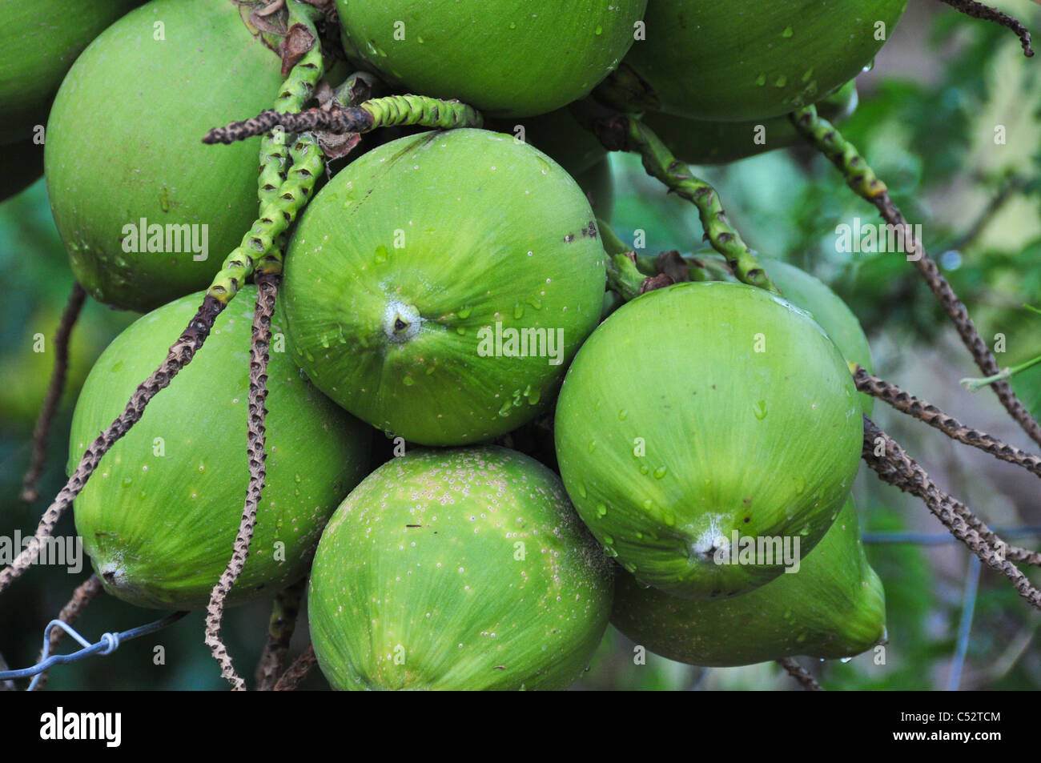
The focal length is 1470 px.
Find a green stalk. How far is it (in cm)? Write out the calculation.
Location: (271, 174)
Opposite edges: (226, 303), (311, 22)
Span in pixels = √((311 − 226)² + (303 − 22)²) = 294 px
Physical span ≈ 15.7 cm
Distance = focal length × physical span ÷ span in pixels = 1470 × 15.7 ÷ 294 = 78.5 cm
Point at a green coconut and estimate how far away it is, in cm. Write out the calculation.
Location: (205, 463)
Opposite edges: (149, 604), (255, 288)
Span in pixels = √((255 − 149)² + (604 − 288)²) = 333 px
Physical span ≈ 18.4 cm
Distance = focal length × physical span ÷ span in pixels = 1470 × 18.4 ÷ 333 = 81.2 cm
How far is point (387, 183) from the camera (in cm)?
77.1
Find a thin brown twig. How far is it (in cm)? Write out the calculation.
Location: (255, 472)
Opposite edges: (233, 688), (274, 273)
Span in pixels = √((274 − 233)² + (688 − 273)²) = 417 px
Physical span ≈ 21.3 cm
Distance = focal length × physical span ÷ span in pixels = 1470 × 21.3 ÷ 417 = 75.1 cm
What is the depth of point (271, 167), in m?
0.797
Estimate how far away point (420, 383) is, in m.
0.772
